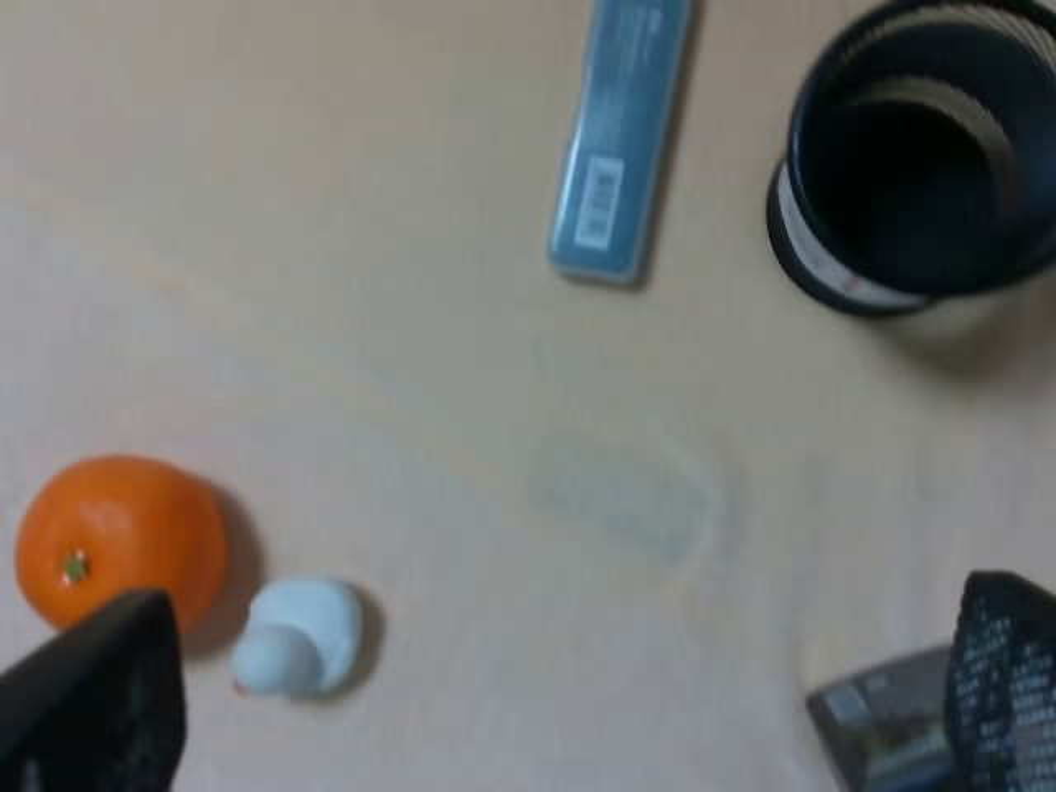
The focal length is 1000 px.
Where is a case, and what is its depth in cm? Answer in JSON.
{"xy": [621, 131], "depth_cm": 36.6}
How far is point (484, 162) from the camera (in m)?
0.390
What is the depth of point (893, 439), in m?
0.371
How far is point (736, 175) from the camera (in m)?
0.378
